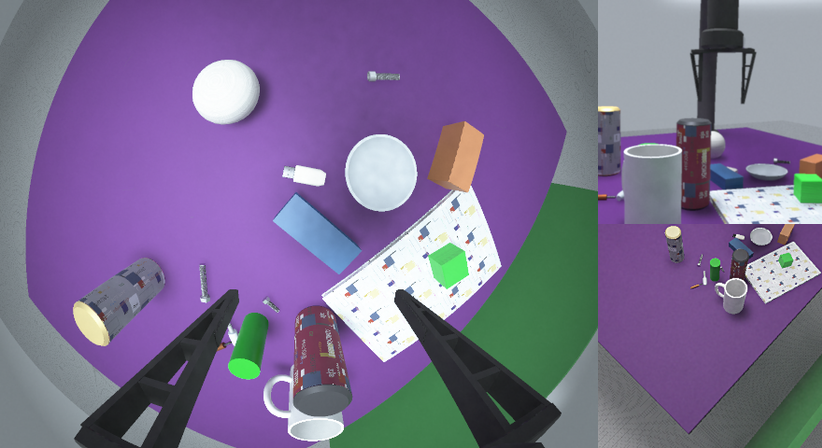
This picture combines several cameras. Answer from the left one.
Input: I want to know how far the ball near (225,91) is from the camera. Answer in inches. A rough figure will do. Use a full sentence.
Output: The z-distance from the camera to the ball near (225,91) is 7 inches.
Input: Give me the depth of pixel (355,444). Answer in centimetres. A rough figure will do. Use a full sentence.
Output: The distance between the lens and pixel (355,444) is 48 centimetres.
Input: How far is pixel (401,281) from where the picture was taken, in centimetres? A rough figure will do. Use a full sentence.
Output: Relative to the camera, pixel (401,281) sits at a depth of 27 centimetres.
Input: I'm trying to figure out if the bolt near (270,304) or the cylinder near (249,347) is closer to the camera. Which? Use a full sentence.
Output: Out of the bolt near (270,304) and the cylinder near (249,347), closest to the camera is the cylinder.
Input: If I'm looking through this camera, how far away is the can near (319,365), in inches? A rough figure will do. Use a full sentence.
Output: Along the camera's viewing axis, the can near (319,365) is 7 inches out.
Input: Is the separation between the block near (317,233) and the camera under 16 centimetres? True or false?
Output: False.
